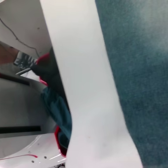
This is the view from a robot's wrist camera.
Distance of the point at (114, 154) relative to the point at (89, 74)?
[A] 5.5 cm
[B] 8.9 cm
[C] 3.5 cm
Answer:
B
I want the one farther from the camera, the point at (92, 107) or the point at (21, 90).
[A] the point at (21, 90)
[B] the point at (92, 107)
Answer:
A
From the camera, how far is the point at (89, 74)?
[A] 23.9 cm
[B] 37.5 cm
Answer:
A
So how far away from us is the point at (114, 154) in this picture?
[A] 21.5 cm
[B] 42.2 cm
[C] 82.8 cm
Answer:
A
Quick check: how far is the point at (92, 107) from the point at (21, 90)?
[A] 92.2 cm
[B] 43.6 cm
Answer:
B
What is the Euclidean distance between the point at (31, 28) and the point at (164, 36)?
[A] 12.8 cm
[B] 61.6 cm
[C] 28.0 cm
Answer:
B
